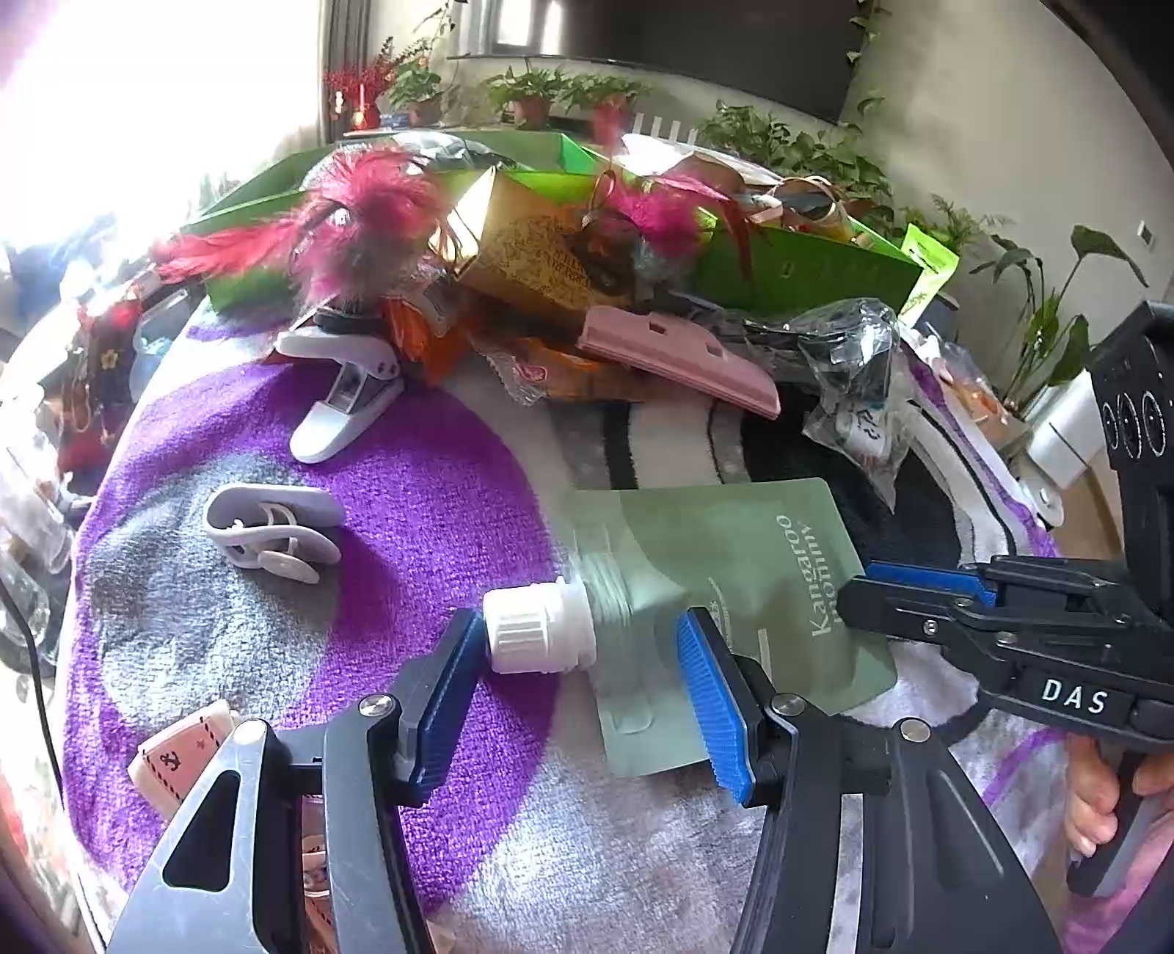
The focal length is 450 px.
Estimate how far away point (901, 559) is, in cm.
17.1
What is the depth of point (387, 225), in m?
0.126
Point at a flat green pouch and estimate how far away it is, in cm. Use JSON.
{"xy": [742, 558], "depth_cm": 14.1}
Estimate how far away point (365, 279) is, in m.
0.140
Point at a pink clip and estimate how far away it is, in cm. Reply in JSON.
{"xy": [679, 360], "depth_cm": 18.9}
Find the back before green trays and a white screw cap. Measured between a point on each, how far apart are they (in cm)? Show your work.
Back before green trays: at (808, 272), depth ≈ 25.9 cm
White screw cap: at (540, 635), depth ≈ 11.4 cm
Offset across the image ≈ 25.6 cm
Depth offset = 25.9 - 11.4 = 14.5 cm
Total distance = √(offset across the image² + depth offset²) = √(25.6² + 14.5²) = 29.4 cm
